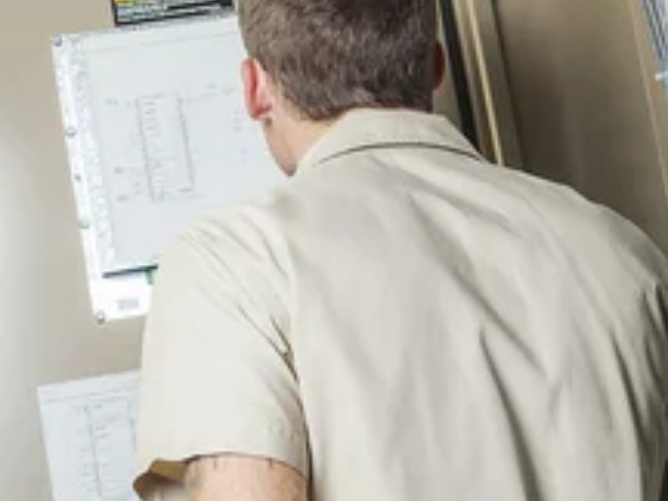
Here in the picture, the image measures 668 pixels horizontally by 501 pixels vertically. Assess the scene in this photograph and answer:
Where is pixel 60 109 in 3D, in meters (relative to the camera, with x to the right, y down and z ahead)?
(-0.36, -0.18, 2.32)

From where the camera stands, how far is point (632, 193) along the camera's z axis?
2.46 m

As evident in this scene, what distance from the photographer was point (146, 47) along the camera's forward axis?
2.34m

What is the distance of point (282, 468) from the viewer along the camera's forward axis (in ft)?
4.78

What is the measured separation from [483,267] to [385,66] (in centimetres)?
25

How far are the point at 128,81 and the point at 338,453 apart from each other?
96 centimetres

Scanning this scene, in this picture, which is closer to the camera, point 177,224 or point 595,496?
point 595,496

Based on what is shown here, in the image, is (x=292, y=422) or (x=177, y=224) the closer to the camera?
(x=292, y=422)

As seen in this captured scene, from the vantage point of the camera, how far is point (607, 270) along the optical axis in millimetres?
1648

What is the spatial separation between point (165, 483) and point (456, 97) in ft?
3.20

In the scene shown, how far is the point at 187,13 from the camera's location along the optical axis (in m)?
2.36

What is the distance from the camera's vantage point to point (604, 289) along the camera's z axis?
64.3 inches

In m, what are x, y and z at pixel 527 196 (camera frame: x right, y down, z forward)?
(0.18, -0.05, 1.67)

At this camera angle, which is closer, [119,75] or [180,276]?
[180,276]

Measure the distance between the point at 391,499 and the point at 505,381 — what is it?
15 centimetres

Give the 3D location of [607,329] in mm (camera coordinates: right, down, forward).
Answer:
(252, 73, 1617)

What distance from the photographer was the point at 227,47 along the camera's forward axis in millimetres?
2348

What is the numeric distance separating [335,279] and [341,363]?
2.9 inches

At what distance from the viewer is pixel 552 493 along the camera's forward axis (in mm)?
1567

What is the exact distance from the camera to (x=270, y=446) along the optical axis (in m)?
1.45

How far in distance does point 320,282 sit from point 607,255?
0.31 m
